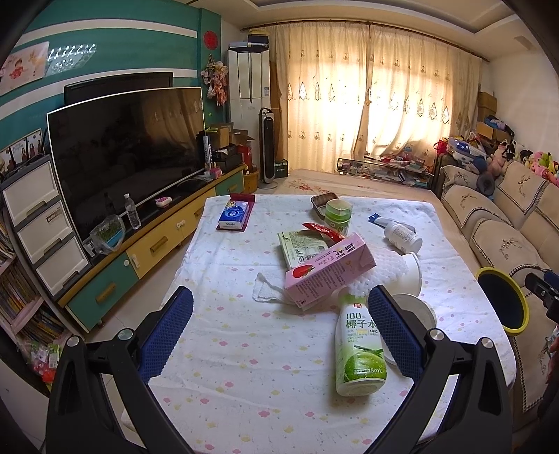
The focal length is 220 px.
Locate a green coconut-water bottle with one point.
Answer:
(360, 346)

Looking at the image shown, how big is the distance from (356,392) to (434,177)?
9.143 feet

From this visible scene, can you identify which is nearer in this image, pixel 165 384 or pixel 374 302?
pixel 374 302

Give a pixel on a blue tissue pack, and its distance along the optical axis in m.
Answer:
(234, 215), 0.476 m

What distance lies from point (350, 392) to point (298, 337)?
108 mm

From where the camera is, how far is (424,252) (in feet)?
1.29

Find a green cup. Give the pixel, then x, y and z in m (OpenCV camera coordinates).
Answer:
(337,217), at (0.120, -0.026, 0.425)

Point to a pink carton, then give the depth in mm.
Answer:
(328, 269), 267 mm

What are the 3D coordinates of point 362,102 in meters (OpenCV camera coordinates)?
(1.086, -1.640, 2.260)

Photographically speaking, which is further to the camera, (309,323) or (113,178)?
(113,178)

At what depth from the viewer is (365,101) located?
7.373 feet

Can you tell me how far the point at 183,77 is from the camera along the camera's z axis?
1622mm

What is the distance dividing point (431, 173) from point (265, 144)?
6.909 ft

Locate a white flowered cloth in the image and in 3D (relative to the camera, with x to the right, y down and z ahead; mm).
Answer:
(245, 349), at (-43, 154, 244)

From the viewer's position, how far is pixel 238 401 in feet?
0.60

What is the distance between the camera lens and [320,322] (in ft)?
0.91

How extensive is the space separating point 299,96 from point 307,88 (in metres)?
0.16

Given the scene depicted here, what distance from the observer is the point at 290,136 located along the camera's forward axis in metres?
2.77

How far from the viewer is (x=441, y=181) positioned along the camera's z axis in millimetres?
1878

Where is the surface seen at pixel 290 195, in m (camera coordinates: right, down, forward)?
(0.033, -0.092, 0.570)

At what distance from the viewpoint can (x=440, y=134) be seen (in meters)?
2.05

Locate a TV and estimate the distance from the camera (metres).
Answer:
(122, 154), 1.129 metres

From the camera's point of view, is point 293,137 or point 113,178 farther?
point 293,137
